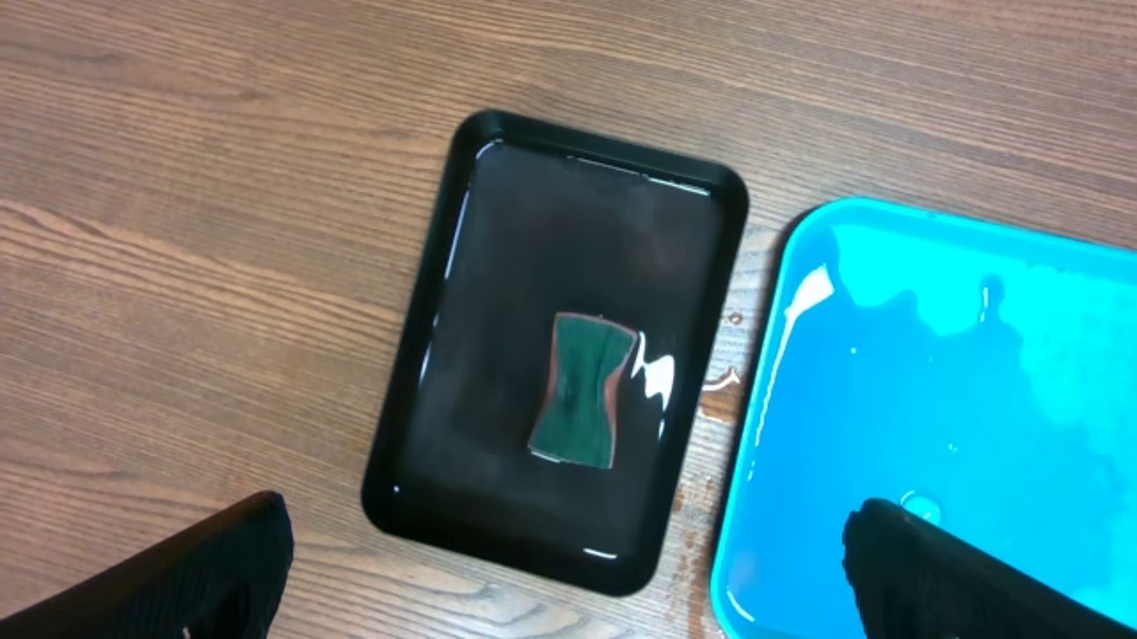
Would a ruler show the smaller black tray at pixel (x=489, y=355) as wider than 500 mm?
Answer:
no
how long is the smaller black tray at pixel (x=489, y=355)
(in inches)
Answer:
11.5 in
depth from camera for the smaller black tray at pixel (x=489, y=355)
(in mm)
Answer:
389 mm
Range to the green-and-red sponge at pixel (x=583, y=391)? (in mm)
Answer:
363 mm
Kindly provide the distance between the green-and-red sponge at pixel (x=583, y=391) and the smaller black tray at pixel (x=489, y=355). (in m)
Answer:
0.071 m
